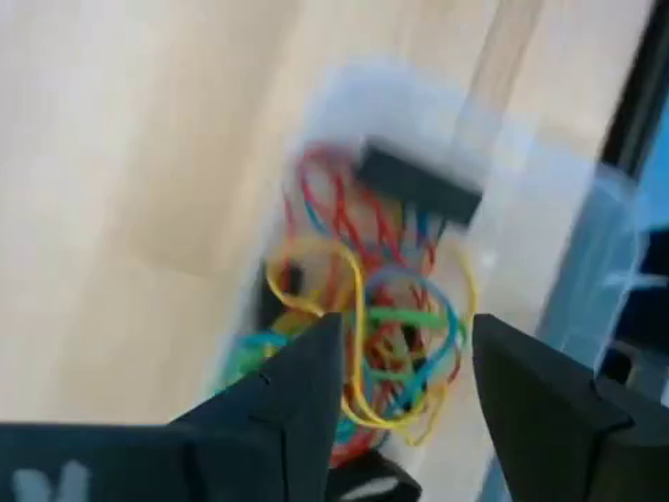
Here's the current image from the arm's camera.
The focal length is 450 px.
Say whether pixel <562, 253> is located less than 40 cm from the camera that shot this. Answer: yes
Give me the range from the camera to pixel <485, 165>. In centimeters, please. Reply in plain English. Answer: Along the camera's viewing axis, pixel <485, 165> is 23 cm out.
Next, the distance between pixel <311, 388> and pixel <257, 27>. In centimeters, please. Reply in plain English. Answer: The straight-line distance between pixel <311, 388> and pixel <257, 27> is 18 cm.
Is pixel <477, 267> more distant from the camera than 52 cm? Answer: no
Estimate the camera's range to pixel <130, 181>. In centimeters, please. Reply in plain English. Answer: The distance from the camera to pixel <130, 181> comes out to 19 cm.
How far are pixel <477, 267> and pixel <562, 253> from each other in centimeters? Reply in plain English. Answer: A straight line from pixel <477, 267> to pixel <562, 253> would be 5 cm long.
What's the camera's distance to pixel <459, 80> in centimeters? Reply in plain English. Answer: The distance between the lens and pixel <459, 80> is 22 cm.
